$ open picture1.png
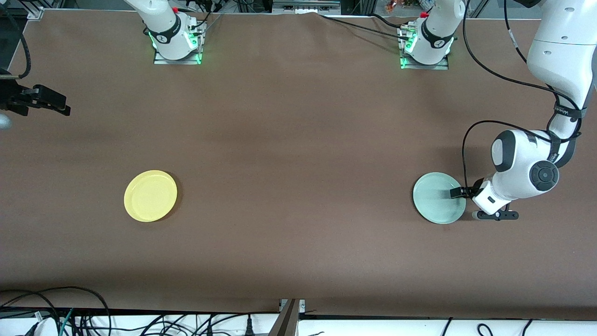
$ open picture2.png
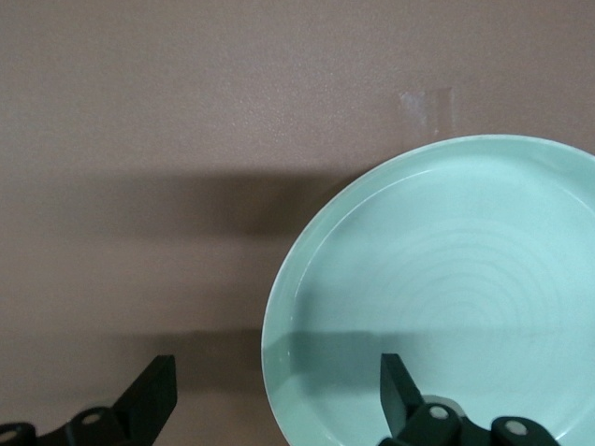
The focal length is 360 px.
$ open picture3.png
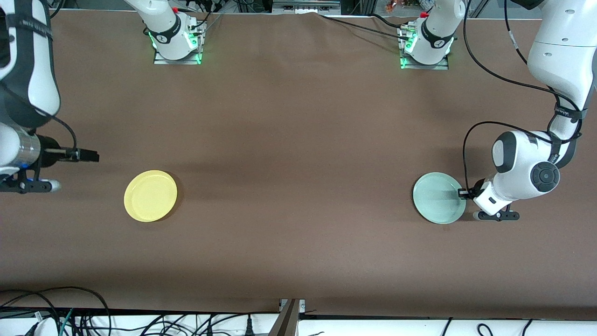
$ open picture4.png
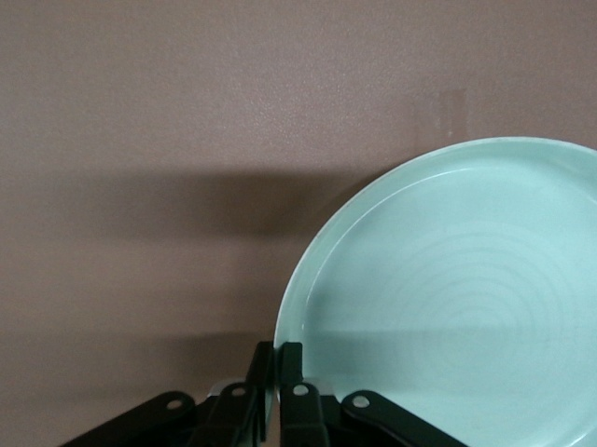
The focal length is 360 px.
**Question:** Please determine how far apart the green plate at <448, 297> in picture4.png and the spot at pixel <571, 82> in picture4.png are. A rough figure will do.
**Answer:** 11 centimeters

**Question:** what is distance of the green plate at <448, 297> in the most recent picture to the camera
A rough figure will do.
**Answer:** 17 centimeters

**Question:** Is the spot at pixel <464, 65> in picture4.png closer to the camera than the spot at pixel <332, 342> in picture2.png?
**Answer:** Yes

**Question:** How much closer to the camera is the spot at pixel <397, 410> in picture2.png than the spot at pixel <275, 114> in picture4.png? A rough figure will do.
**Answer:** 3 centimeters

